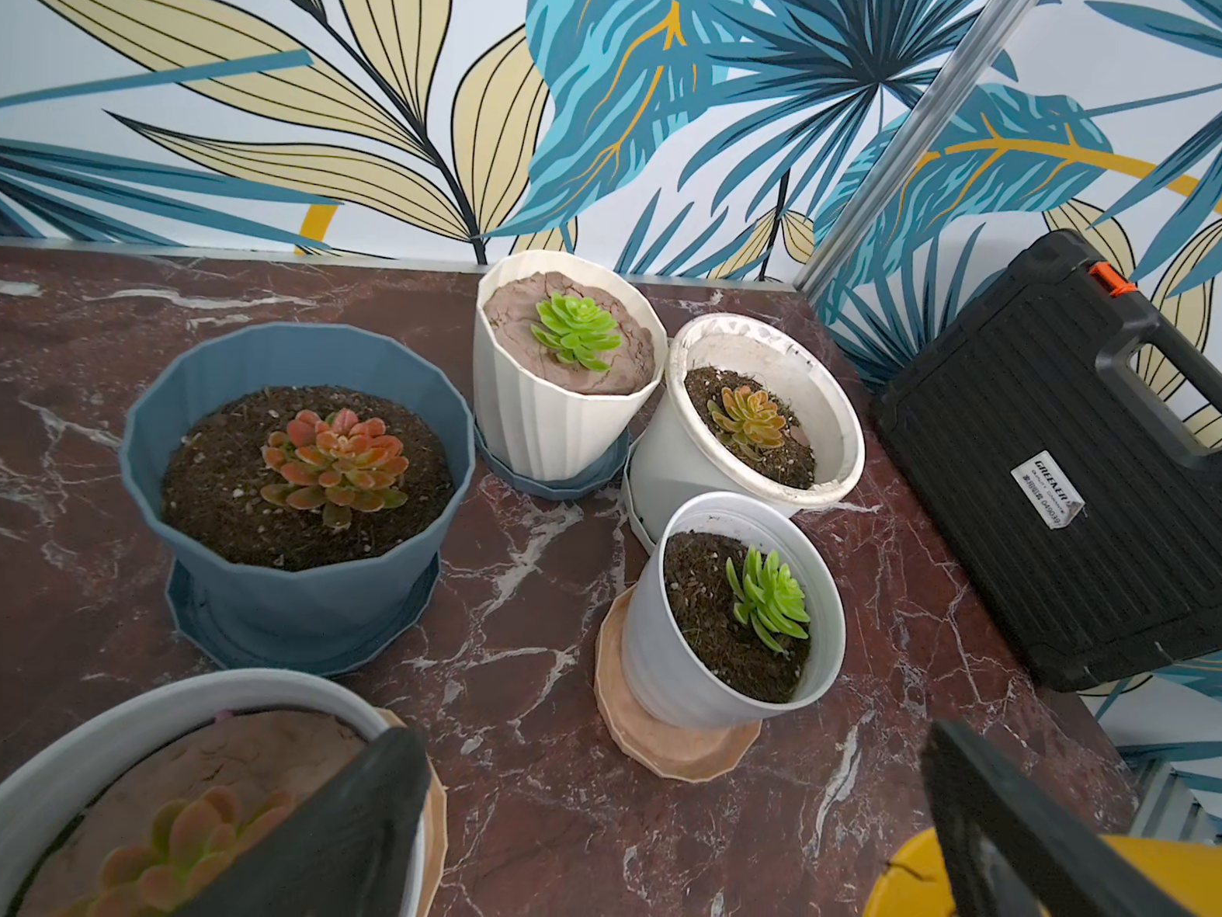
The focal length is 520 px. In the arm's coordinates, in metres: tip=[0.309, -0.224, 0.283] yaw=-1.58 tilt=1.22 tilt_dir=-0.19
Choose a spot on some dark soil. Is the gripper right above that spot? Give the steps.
Dark soil: pixel (764, 672)
Where the gripper would land: (445, 863)
Gap right in the image: about 0.148 m
Gap up in the image: about 0.085 m
Image right, in the arm's axes = (cos(yaw), sin(yaw)) = (cos(-1.58), sin(-1.58)) = (-0.009, -1.000)
Image up, in the arm's axes = (-sin(yaw), cos(yaw)) = (1.000, -0.009)
Move = gap right * image right + gap up * image up = 0.148 * (-0.009, -1.000) + 0.085 * (1.000, -0.009) = (0.084, -0.149) m
Target = tip + move = (0.309, -0.224) + (0.084, -0.149) = (0.393, -0.373) m
Length of the move = sqrt(0.084^2 + (-0.149)^2) = 0.171 m
Lined up (within 0.02 m)? 0.171 >= 0.02, so no
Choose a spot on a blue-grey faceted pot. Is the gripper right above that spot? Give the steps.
Blue-grey faceted pot: pixel (345, 598)
Where the gripper would land: (445, 863)
Gap right in the image: about -0.081 m
Gap up in the image: about 0.083 m
Image right, in the arm's axes = (cos(yaw), sin(yaw)) = (cos(-1.58), sin(-1.58)) = (-0.009, -1.000)
Image up, in the arm's axes = (-sin(yaw), cos(yaw)) = (1.000, -0.009)
Move = gap right * image right + gap up * image up = -0.081 * (-0.009, -1.000) + 0.083 * (1.000, -0.009) = (0.084, 0.080) m
Target = tip + move = (0.309, -0.224) + (0.084, 0.080) = (0.393, -0.144) m
Length of the move = sqrt(0.084^2 + 0.080^2) = 0.116 m
Lined up (within 0.02 m)? 0.116 >= 0.02, so no
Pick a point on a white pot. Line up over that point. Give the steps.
White pot: pixel (676, 689)
Where the gripper would land: (445, 863)
Gap right in the image: about 0.092 m
Gap up in the image: about 0.071 m
Image right, in the arm's axes = (cos(yaw), sin(yaw)) = (cos(-1.58), sin(-1.58)) = (-0.009, -1.000)
Image up, in the arm's axes = (-sin(yaw), cos(yaw)) = (1.000, -0.009)
Move = gap right * image right + gap up * image up = 0.092 * (-0.009, -1.000) + 0.071 * (1.000, -0.009) = (0.070, -0.093) m
Target = tip + move = (0.309, -0.224) + (0.070, -0.093) = (0.379, -0.317) m
Length of the move = sqrt(0.070^2 + (-0.093)^2) = 0.116 m
Lined up to begin with (within 0.02 m)? 0.116 >= 0.02, so no
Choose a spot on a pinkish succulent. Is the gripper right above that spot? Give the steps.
Pinkish succulent: pixel (340, 462)
Where the gripper would land: (445, 863)
Gap right in the image: about -0.103 m
Gap up in the image: about 0.137 m
Image right, in the arm's axes = (cos(yaw), sin(yaw)) = (cos(-1.58), sin(-1.58)) = (-0.009, -1.000)
Image up, in the arm's axes = (-sin(yaw), cos(yaw)) = (1.000, -0.009)
Move = gap right * image right + gap up * image up = -0.103 * (-0.009, -1.000) + 0.137 * (1.000, -0.009) = (0.138, 0.102) m
Target = tip + move = (0.309, -0.224) + (0.138, 0.102) = (0.447, -0.122) m
Length of the move = sqrt(0.138^2 + 0.102^2) = 0.172 m
Lined up (within 0.02 m)? 0.172 >= 0.02, so no
